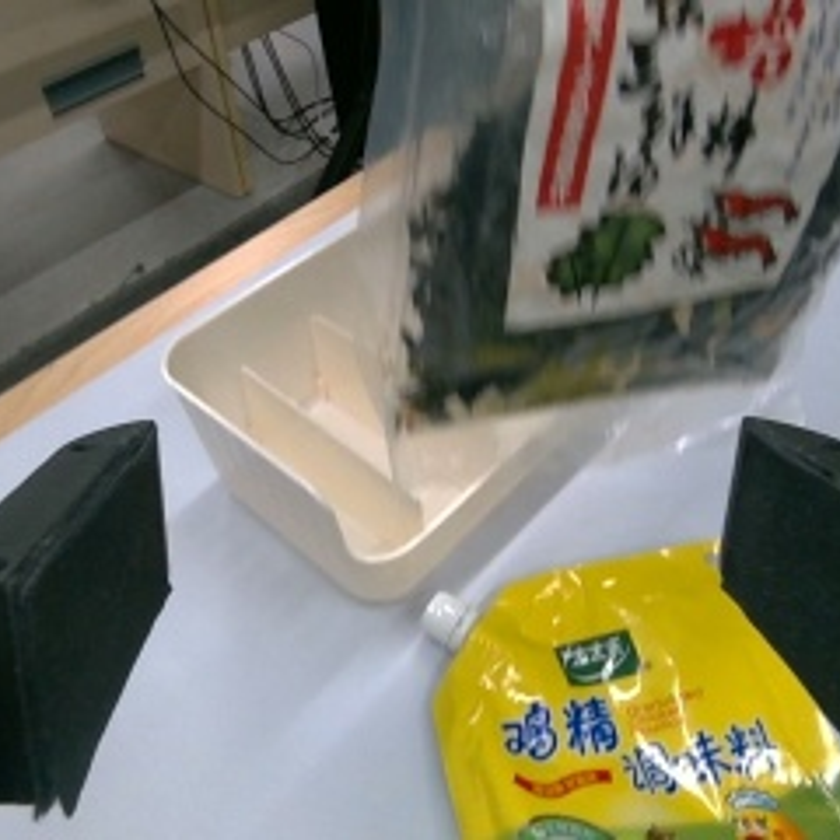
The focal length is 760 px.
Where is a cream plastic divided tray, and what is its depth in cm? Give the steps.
Location: (274, 365)
Edge pixels: (236, 301), (495, 546)
Apparent size = sqrt((495 - 236)**2 + (546 - 301)**2) = 357 px
Real size ~ 17.4 cm
Depth = focal length * real size / apparent size = 760 * 17.4 / 357 = 37.0 cm
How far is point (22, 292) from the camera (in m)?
1.593
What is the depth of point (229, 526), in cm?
39.0
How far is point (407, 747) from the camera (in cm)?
30.7
